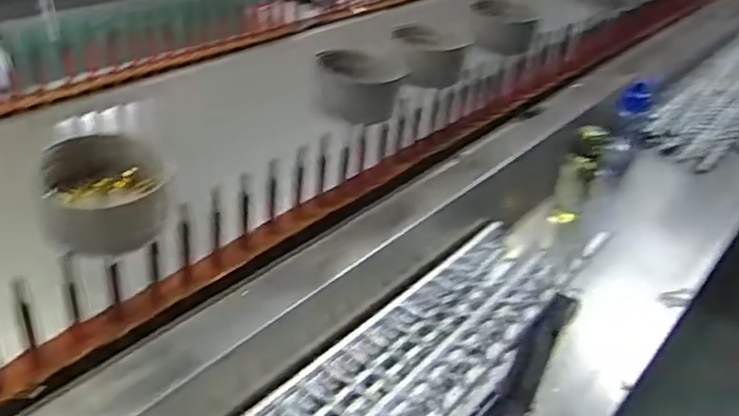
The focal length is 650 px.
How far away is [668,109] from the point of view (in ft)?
6.413

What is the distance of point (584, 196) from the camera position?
1472 mm

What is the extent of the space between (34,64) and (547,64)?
1179 millimetres

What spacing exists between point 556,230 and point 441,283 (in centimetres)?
46.0

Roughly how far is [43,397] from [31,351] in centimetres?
6.4

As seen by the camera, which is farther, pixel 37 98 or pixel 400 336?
pixel 37 98

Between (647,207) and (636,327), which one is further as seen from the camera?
(647,207)

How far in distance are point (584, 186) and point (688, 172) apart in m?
0.588

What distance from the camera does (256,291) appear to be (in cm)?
92.5

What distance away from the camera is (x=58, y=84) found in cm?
127.2

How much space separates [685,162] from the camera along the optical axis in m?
1.859

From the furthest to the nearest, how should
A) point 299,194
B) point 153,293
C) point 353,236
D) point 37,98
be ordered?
point 37,98 > point 353,236 > point 299,194 > point 153,293

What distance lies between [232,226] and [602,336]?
1216mm

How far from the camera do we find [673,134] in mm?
1961

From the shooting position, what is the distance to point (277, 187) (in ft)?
3.068

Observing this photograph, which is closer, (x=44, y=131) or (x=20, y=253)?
(x=20, y=253)

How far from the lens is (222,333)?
859mm

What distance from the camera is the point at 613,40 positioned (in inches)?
77.04

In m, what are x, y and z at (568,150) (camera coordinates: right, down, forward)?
(0.430, -0.125, 1.426)

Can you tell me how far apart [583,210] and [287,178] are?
30.94 inches

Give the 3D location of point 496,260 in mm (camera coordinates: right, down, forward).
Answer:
(249, 102, 1296)

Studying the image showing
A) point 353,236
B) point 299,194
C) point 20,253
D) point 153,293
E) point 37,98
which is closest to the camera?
point 20,253

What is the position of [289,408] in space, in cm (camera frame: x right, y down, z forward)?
(-11.0, 27.3, 88.9)
